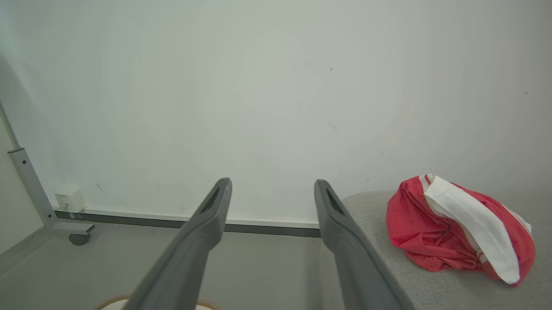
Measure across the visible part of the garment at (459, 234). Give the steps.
Actual size ≈ 10.5 cm
Edges: (445, 270), (477, 192)
Apparent size = sqrt((477 - 445)^2 + (270 - 192)^2) = 84 px
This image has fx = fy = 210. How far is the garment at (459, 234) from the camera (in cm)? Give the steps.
Depth = focal length * actual size / apparent size = 210 * 10.5 / 84 = 26.2 cm
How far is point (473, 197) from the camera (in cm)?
23.3
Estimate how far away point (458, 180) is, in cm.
66.3
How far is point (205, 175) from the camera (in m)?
0.761
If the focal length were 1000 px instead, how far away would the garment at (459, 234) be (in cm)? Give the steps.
Depth = focal length * actual size / apparent size = 1000 * 10.5 / 84 = 125.0 cm
